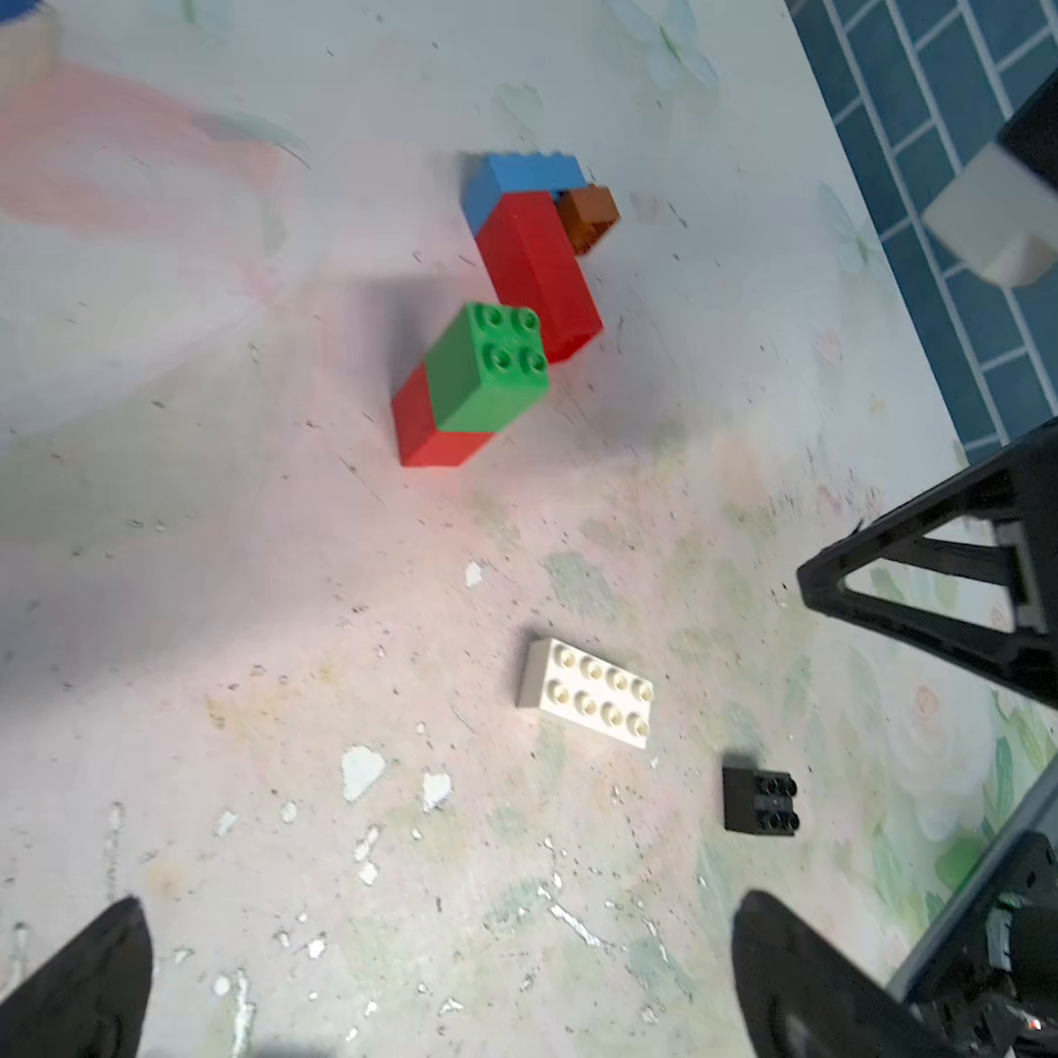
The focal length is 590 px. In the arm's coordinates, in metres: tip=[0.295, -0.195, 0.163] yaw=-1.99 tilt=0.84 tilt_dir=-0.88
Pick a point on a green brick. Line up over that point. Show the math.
Green brick: pixel (487, 365)
Spot straight below the gripper: (262, 806)
Offset right in the picture ≈ 0.057 m
Offset up in the picture ≈ 0.151 m
Picture right, in the arm's axes = (cos(yaw), sin(yaw)) = (cos(-1.99), sin(-1.99)) = (-0.407, -0.913)
Picture up, in the arm's axes = (-sin(yaw), cos(yaw)) = (0.913, -0.407)
Move = offset right × picture right + offset up × picture up = 0.057 × (-0.407, -0.913) + 0.151 × (0.913, -0.407) = (0.115, -0.113) m
Goal = tip + move = (0.295, -0.195) + (0.115, -0.113) = (0.410, -0.308) m
Length of the move = √(0.115² + (-0.113)²) = 0.161 m
Lined up to begin with (within 0.02 m)? 0.161 ≥ 0.02, so no
